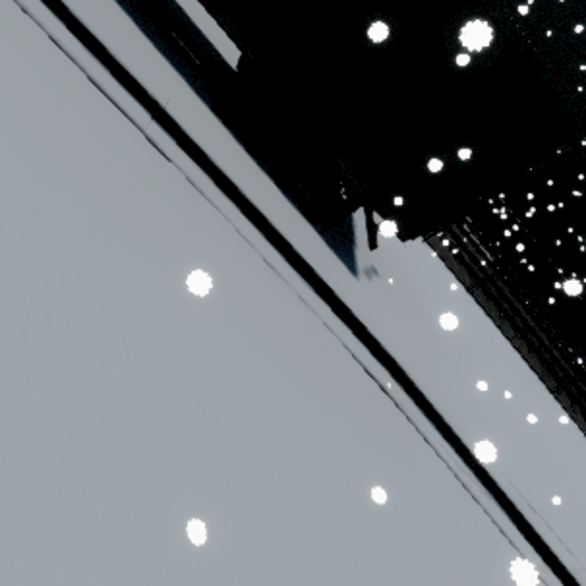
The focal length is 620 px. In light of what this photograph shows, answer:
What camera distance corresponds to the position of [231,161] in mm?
7715

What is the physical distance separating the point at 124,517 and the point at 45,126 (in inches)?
128

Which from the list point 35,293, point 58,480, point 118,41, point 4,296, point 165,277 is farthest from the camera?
point 118,41

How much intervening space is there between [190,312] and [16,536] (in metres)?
2.65

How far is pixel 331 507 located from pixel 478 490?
3.95 meters

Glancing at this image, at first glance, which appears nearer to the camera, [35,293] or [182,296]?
[35,293]

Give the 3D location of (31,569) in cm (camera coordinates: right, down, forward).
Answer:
(-127, 130, 308)

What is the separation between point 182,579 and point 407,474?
4157 mm

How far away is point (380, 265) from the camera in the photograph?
10934 mm

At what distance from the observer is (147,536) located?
3825 millimetres

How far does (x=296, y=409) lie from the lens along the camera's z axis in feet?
20.5

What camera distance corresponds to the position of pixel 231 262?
22.2 ft

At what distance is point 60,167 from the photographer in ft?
16.2

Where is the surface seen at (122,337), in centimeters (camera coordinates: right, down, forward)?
(-126, 31, 453)

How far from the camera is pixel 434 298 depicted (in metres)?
12.9

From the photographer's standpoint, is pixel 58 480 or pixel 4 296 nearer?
pixel 58 480

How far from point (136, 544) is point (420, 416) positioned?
5.71 m

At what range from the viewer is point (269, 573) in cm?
463

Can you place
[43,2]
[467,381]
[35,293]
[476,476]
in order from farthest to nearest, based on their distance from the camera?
1. [467,381]
2. [476,476]
3. [43,2]
4. [35,293]

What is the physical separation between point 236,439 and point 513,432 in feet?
25.8

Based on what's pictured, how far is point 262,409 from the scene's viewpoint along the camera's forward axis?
18.7ft

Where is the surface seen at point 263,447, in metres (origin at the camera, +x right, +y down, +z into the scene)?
(-0.28, 1.22, 5.39)

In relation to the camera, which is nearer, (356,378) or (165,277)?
(165,277)
